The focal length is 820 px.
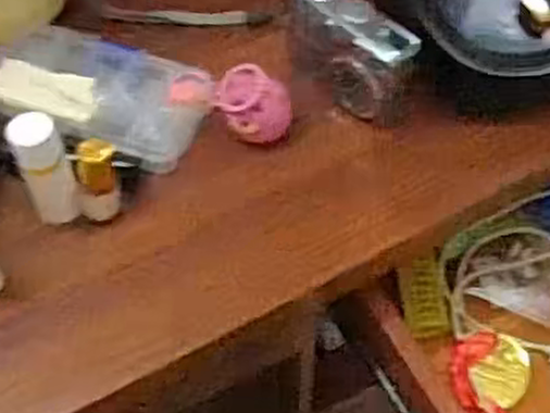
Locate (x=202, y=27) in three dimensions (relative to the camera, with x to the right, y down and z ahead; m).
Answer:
(-0.047, -0.117, 0.534)

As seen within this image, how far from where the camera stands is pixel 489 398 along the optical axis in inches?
20.76

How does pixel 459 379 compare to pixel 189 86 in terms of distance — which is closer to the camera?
pixel 189 86

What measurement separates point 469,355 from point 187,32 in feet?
0.920

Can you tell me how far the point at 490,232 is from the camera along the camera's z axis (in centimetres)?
58.1

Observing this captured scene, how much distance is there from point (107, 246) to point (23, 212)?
4.8 centimetres

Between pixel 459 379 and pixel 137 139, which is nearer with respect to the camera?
pixel 137 139

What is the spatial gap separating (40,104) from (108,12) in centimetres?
9.3

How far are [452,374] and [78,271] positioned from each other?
24.5 centimetres

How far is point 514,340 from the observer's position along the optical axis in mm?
544

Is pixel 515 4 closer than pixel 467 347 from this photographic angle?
Yes

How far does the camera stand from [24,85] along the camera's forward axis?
48.4 centimetres

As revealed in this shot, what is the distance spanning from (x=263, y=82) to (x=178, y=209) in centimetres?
8.7

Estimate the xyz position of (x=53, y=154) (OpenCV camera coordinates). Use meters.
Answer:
(-0.107, -0.026, 0.409)

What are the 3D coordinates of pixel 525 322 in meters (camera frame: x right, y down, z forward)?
(0.171, 0.079, 0.556)

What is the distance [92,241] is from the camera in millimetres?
462

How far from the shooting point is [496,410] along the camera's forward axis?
0.522 m

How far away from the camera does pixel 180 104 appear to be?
477mm

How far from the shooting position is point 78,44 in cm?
52.0

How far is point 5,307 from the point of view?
43.7 centimetres

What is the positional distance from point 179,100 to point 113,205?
71mm
